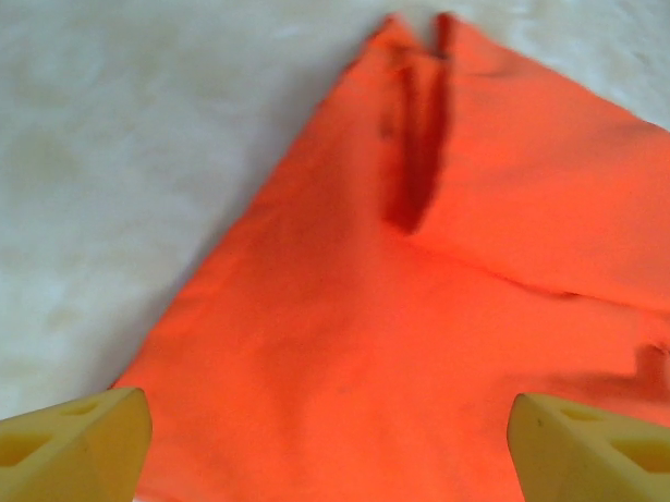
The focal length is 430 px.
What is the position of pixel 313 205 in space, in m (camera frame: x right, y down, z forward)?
(-0.011, -0.023, 0.219)

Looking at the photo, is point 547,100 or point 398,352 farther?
point 547,100

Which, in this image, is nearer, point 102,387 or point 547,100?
point 102,387

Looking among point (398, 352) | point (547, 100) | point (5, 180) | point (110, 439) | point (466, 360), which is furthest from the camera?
point (547, 100)

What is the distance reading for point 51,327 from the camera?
181 mm

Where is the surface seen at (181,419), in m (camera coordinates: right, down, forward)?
(-0.069, 0.076, 0.189)

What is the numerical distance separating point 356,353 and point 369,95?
0.140 meters

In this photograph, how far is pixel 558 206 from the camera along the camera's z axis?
259 millimetres

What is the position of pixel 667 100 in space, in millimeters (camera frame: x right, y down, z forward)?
(304, -138, 396)

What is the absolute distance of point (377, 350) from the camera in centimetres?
21.9

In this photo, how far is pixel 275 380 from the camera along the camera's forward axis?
0.675 feet

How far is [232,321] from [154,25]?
0.506 feet

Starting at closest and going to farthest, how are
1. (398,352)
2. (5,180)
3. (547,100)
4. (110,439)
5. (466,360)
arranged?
(110,439)
(5,180)
(398,352)
(466,360)
(547,100)

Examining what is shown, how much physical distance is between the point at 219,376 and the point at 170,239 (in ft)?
0.229

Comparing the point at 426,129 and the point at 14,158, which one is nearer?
the point at 14,158

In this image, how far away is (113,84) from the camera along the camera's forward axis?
20.3 cm

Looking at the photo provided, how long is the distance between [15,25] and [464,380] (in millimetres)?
285

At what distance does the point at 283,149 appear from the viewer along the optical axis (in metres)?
0.235

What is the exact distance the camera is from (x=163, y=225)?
205 mm

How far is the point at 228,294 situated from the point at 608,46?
38.3 cm

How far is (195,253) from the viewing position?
21.0 cm

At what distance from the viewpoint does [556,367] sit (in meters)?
0.273

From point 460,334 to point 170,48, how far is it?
0.717 feet
